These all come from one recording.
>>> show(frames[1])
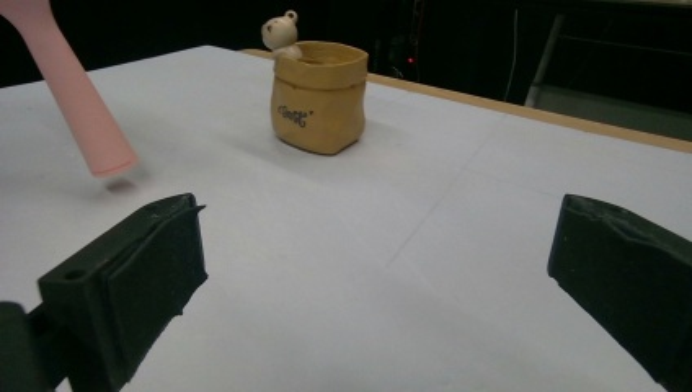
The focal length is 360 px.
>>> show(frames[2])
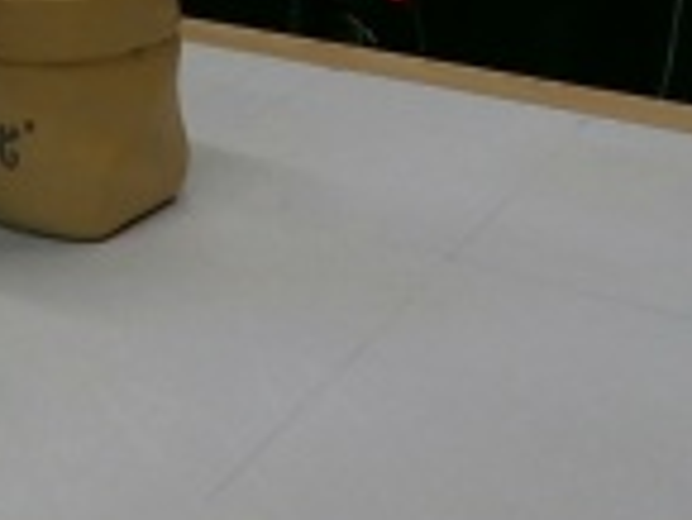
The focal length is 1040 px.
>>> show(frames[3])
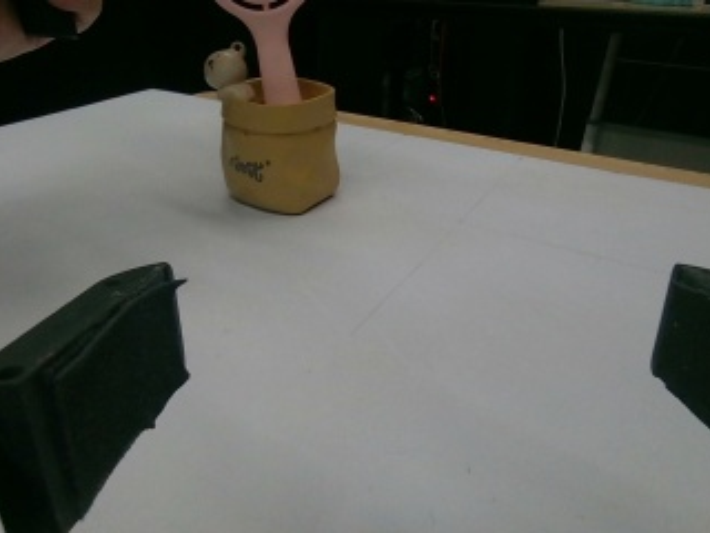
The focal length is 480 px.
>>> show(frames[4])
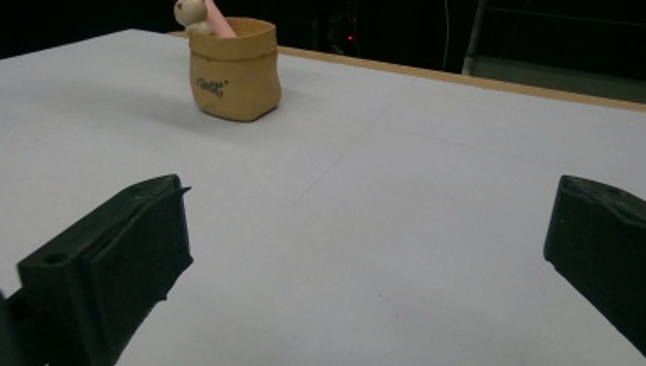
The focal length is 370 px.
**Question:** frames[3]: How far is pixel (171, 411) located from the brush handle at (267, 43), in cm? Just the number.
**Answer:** 21.7

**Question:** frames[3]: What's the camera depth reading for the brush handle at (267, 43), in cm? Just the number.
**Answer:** 29.3

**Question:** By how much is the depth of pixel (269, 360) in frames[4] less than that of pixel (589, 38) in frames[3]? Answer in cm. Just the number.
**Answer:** 127.4

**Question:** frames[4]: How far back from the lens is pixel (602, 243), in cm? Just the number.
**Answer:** 7.2

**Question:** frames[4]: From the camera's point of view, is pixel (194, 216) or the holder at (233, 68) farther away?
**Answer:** holder at (233, 68)

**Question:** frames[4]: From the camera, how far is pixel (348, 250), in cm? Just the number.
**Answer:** 20.6

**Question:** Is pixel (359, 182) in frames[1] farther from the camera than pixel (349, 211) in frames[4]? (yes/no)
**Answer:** Yes.

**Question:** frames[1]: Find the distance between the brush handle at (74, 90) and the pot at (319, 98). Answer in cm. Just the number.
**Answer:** 16.2

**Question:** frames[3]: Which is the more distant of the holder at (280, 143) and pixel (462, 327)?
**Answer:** holder at (280, 143)

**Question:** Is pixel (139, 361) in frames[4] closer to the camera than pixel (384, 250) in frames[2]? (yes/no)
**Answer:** Yes.

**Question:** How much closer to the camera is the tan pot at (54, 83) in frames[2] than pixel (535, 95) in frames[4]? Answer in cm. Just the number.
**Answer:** 12.5

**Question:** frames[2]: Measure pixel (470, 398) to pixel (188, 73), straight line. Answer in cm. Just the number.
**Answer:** 27.3

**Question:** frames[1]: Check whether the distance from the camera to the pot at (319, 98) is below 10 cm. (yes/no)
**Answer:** No.

